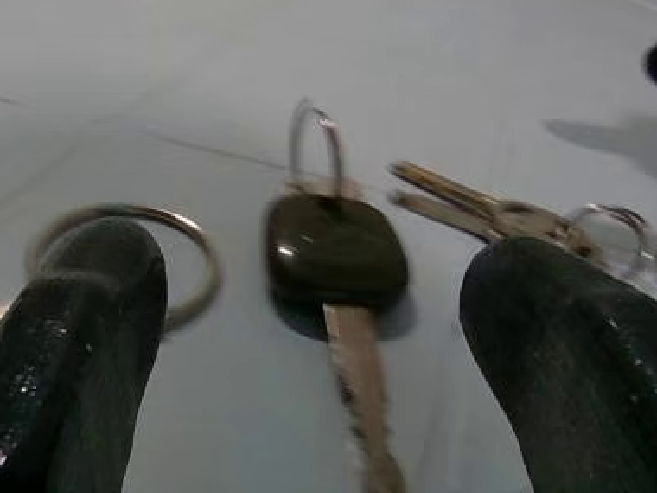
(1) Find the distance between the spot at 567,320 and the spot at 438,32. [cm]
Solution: 27.9 cm
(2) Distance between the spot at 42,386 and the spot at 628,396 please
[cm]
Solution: 5.4 cm
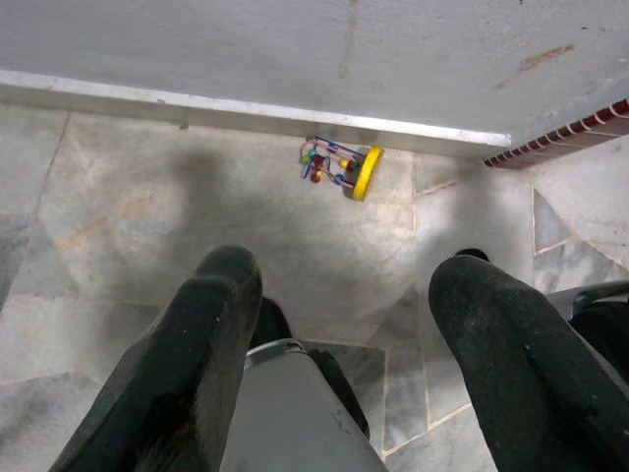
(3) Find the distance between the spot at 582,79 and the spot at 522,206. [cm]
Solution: 31.5 cm
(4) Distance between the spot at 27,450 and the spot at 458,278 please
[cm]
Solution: 75.1 cm
